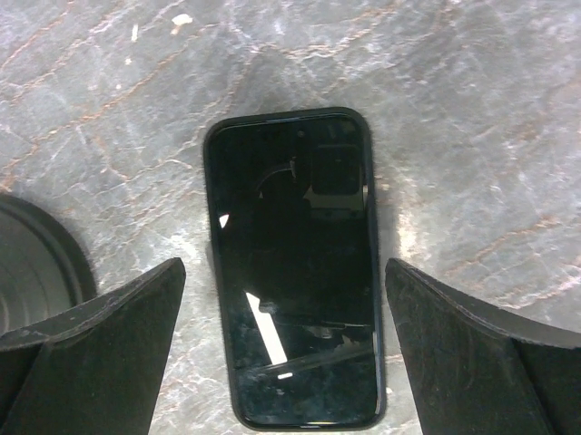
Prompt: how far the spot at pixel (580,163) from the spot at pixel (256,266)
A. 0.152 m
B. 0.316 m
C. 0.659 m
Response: A. 0.152 m

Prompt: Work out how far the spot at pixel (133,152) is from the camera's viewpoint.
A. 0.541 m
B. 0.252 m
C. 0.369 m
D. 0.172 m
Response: D. 0.172 m

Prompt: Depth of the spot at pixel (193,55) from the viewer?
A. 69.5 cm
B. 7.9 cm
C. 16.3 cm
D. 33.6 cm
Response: C. 16.3 cm

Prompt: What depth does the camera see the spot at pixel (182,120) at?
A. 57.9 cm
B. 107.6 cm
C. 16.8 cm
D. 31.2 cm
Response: C. 16.8 cm

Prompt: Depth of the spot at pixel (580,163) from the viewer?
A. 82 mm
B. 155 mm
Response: B. 155 mm

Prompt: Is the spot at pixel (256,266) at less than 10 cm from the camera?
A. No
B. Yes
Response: A. No

